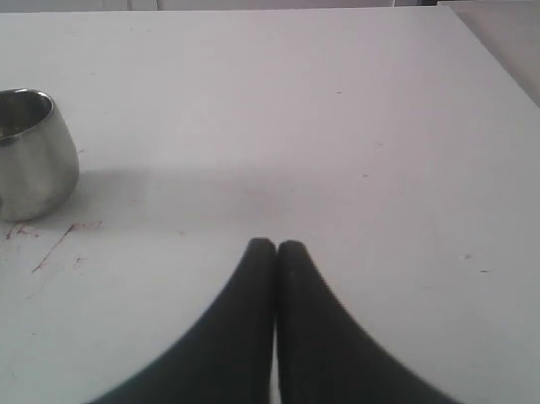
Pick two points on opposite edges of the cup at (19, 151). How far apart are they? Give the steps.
Actual span ≈ 9.8 cm
Edges: (19, 89), (19, 220)
Apparent span = 220 − 89 = 131 px
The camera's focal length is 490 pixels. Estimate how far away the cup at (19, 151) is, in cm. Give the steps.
Distance = focal length × actual span / apparent span = 490 × 9.8 / 131 = 36.7 cm
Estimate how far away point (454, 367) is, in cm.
27.2
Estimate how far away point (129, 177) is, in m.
0.419
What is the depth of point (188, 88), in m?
0.544
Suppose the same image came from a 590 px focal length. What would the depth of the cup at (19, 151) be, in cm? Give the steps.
Distance = focal length × actual span / apparent span = 590 × 9.8 / 131 = 44.1 cm
